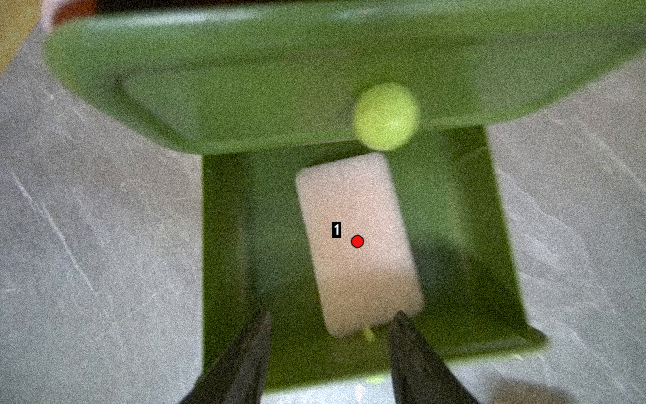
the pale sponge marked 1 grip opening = 7.2 centimetres
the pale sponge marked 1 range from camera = 16.2 centimetres
